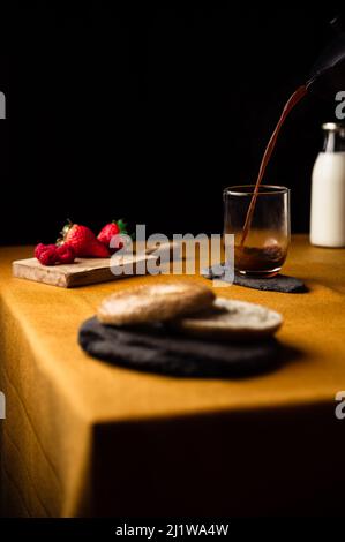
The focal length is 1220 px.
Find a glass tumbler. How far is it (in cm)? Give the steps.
Location: (257, 227)
Edge pixels: (253, 185), (263, 277)
Apparent size = √((263 - 253)² + (277 - 185)²) = 93 px
Actual size ≈ 9.5 cm
Depth = focal length × actual size / apparent size = 1220 × 9.5 / 93 = 124.6 cm
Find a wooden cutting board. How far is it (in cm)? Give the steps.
Location: (89, 269)
Edge pixels: (14, 276), (177, 248)
Apparent size = √((177 - 14)² + (276 - 248)²) = 165 px
Actual size ≈ 17.0 cm
Depth = focal length × actual size / apparent size = 1220 × 17.0 / 165 = 125.7 cm
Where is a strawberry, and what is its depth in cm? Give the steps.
Location: (83, 241)
Edge pixels: (62, 230), (107, 256)
Apparent size = √((107 - 62)² + (256 - 230)²) = 52 px
Actual size ≈ 5.6 cm
Depth = focal length × actual size / apparent size = 1220 × 5.6 / 52 = 131.4 cm
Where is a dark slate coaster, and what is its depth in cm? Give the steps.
Location: (175, 352)
Edge pixels: (79, 340), (279, 363)
Apparent size = √((279 - 79)² + (363 - 340)²) = 201 px
Actual size ≈ 16.0 cm
Depth = focal length × actual size / apparent size = 1220 × 16.0 / 201 = 97.1 cm
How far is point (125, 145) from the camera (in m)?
1.553
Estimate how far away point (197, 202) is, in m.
1.613
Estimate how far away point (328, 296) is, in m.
1.200
